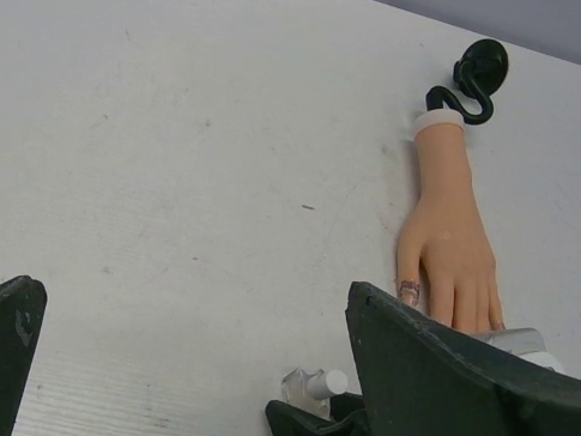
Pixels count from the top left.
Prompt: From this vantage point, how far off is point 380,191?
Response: 531 mm

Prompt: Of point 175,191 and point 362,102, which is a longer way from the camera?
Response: point 362,102

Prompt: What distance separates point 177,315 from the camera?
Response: 385 mm

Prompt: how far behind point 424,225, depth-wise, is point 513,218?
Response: 94 mm

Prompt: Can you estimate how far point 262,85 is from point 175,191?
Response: 173 mm

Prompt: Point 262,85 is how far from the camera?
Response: 550 mm

